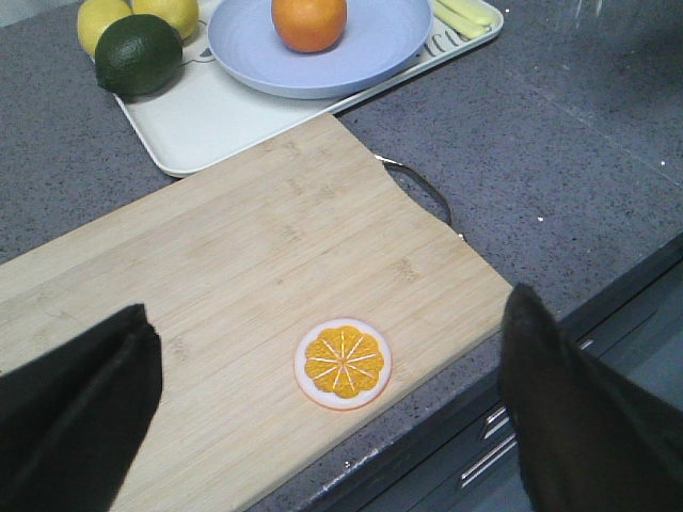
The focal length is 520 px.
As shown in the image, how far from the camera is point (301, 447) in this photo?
0.29 m

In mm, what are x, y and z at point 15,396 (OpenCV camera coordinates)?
(-43, 21, 69)

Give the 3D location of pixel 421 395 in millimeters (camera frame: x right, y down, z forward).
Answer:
(47, 98, 316)

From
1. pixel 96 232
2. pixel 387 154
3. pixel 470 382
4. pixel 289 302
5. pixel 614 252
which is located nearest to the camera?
pixel 470 382

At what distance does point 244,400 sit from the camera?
1.013ft

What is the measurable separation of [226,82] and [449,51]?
22.1 cm

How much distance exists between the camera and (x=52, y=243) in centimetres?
38.9

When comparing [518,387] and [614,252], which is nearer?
[518,387]

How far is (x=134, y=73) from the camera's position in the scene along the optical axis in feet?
1.56

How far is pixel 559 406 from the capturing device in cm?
8.5

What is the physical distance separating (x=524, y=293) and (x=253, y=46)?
1.684 feet

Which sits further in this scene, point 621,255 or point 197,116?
point 197,116

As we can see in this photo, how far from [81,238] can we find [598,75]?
465 millimetres

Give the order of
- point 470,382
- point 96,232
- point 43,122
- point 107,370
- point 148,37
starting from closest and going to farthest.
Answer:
point 107,370 → point 470,382 → point 96,232 → point 148,37 → point 43,122

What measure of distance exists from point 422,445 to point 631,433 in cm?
30.5

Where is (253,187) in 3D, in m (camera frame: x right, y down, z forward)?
(-0.070, -0.036, 0.413)

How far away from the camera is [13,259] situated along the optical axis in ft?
1.25

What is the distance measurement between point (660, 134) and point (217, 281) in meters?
0.37

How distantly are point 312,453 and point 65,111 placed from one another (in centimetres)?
41.3

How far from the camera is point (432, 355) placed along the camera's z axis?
0.32 metres

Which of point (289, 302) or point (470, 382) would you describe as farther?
point (289, 302)

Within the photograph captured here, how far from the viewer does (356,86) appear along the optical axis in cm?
46.9

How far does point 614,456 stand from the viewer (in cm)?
7.2
